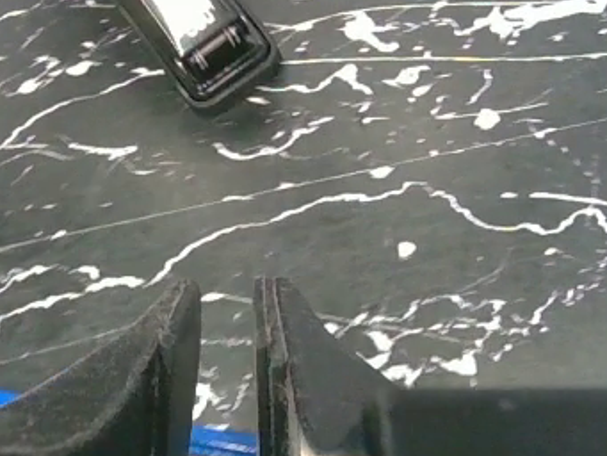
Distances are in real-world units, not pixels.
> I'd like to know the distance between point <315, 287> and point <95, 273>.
approx 7.5 cm
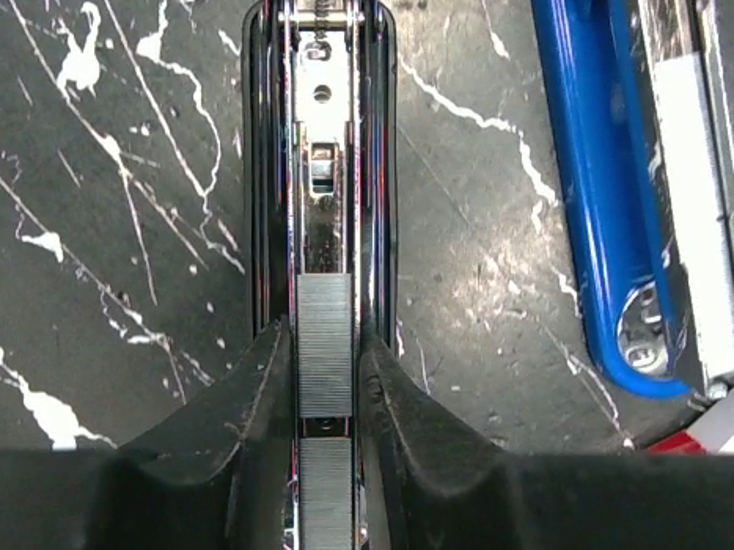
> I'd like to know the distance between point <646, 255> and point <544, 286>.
approx 2.7 cm
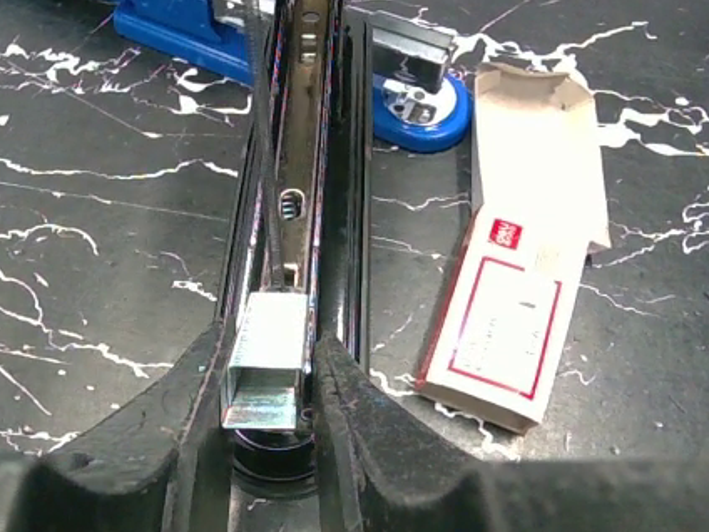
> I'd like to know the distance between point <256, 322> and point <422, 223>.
approx 11.9 cm
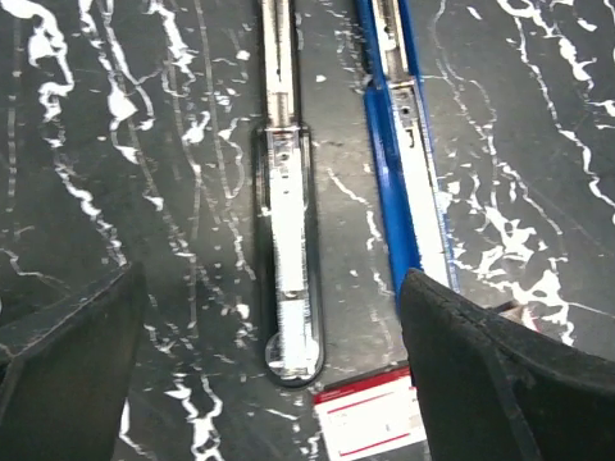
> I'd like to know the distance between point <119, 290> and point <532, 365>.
approx 9.3 cm
